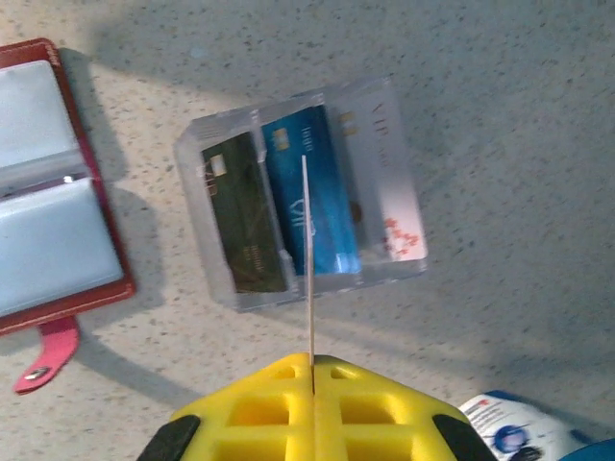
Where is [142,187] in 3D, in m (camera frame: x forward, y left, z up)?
(0.231, 0.102, 0.029)

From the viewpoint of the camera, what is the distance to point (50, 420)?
0.766 feet

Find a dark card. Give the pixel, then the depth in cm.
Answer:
(240, 215), 20.2 cm

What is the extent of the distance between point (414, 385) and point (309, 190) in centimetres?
16.4

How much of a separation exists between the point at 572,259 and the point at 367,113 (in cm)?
20.0

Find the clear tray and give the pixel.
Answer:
(193,157)

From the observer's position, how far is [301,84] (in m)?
0.239

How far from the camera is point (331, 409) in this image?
6.4cm

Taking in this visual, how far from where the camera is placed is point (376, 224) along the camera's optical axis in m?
0.198

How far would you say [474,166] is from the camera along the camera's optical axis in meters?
0.257

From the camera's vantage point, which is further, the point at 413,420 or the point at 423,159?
the point at 423,159

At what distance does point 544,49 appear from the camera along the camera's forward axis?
258mm

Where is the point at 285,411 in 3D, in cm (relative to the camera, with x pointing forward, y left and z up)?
(6.9, 0.4, -3.3)

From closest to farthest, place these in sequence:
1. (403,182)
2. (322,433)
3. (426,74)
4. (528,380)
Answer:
(322,433)
(403,182)
(426,74)
(528,380)

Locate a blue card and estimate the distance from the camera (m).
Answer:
[322, 207], 0.193 m

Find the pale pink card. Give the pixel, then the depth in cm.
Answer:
(382,182), 19.2 cm

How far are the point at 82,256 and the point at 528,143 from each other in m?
0.301

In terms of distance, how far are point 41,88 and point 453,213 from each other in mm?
265

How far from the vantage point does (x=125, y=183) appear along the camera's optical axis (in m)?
0.229

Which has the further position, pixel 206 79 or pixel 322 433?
pixel 206 79

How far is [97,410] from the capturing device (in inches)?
9.32
